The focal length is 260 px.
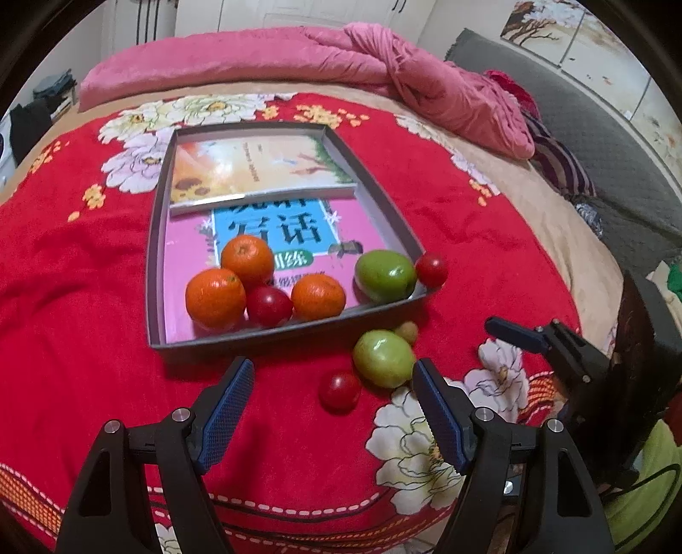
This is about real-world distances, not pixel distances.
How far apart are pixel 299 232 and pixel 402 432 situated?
0.193 m

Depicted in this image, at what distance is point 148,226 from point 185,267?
6.9 cm

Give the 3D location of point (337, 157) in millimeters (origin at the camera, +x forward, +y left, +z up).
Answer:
(319, -3, 178)

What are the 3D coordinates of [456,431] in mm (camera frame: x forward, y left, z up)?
(68, -38, -44)

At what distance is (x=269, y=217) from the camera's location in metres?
0.241

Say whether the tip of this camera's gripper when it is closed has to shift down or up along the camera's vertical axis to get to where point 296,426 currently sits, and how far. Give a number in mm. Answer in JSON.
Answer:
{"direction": "down", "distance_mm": 55}

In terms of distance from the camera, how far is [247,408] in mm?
155

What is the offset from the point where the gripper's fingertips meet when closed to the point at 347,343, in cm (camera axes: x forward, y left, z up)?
(6.9, -0.9, -0.5)

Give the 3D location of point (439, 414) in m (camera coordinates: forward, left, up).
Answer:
(0.082, -0.037, -0.044)

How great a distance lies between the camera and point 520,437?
62 mm

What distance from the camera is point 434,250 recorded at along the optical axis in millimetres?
278

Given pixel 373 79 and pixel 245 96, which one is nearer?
pixel 245 96

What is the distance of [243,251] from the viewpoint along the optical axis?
174 millimetres

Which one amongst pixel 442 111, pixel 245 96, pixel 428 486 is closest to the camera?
pixel 428 486

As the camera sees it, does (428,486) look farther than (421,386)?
Yes

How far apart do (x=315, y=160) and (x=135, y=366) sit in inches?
11.84

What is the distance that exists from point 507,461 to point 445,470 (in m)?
0.157

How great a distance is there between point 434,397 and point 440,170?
1.336 ft

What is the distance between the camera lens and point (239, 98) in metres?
0.373

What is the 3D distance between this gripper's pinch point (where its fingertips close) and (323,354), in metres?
0.060

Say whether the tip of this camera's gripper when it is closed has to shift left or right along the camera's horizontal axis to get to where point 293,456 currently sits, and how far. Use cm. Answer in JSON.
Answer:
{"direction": "left", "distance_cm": 2.8}

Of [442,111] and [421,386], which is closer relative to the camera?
[421,386]

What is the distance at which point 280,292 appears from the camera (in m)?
0.173

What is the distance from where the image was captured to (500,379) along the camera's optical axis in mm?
208

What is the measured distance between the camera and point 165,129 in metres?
0.280

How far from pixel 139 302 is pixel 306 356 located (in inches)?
5.53

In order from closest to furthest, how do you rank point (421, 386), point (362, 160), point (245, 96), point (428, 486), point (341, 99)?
point (421, 386)
point (428, 486)
point (362, 160)
point (245, 96)
point (341, 99)
